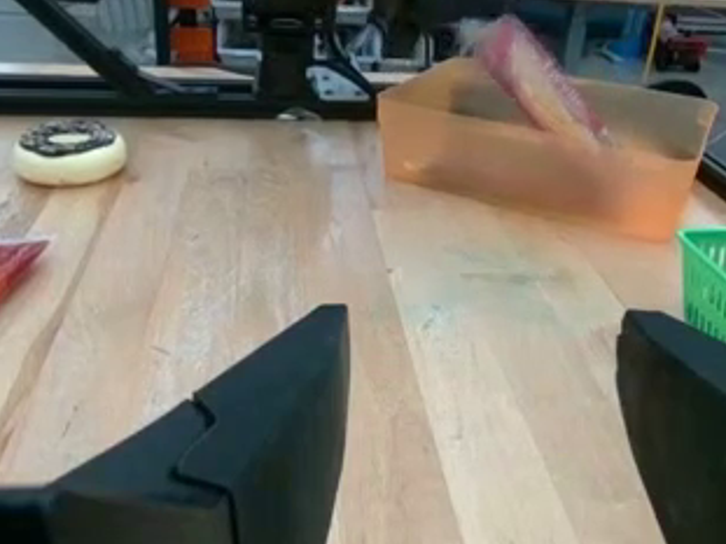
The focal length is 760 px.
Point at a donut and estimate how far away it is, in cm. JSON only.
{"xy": [68, 150], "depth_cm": 58.5}
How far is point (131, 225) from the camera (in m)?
0.530
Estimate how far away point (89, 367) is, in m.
0.384
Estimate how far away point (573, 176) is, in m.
0.563
